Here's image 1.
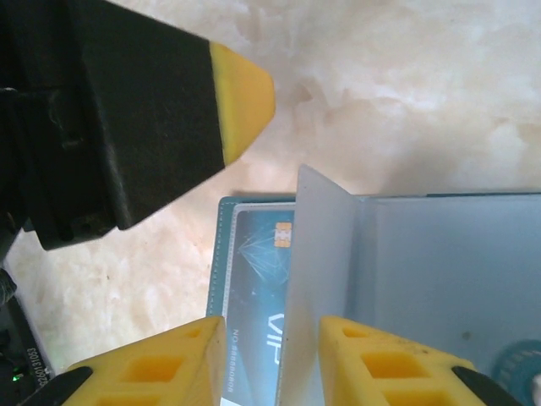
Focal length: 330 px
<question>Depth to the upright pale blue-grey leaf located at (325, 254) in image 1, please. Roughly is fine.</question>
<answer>11 centimetres</answer>
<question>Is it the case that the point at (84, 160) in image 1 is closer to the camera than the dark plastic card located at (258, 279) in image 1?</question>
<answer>yep</answer>
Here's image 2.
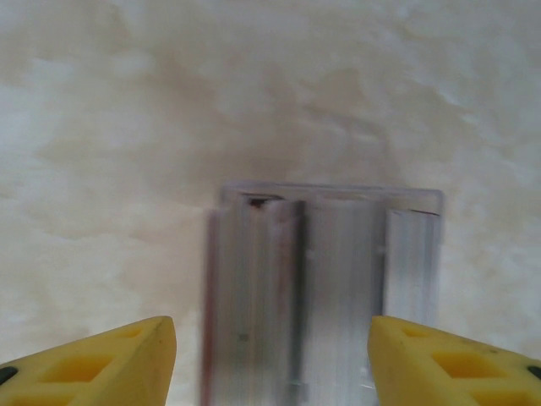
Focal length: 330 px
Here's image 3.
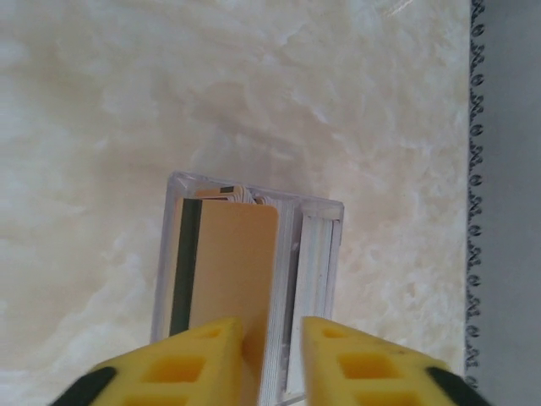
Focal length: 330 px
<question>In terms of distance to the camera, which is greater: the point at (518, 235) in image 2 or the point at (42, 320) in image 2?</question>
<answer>the point at (518, 235) in image 2</answer>
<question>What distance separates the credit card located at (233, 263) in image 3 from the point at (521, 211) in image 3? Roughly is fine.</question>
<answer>36 centimetres</answer>
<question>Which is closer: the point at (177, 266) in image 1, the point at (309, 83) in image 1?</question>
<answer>the point at (309, 83) in image 1</answer>
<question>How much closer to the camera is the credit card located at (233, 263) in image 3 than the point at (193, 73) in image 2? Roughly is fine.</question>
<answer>7 centimetres</answer>
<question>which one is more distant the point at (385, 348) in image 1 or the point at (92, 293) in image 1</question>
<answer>the point at (92, 293) in image 1</answer>
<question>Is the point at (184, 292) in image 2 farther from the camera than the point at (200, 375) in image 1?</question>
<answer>yep</answer>
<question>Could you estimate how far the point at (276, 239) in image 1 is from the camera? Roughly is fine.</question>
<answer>15 centimetres</answer>
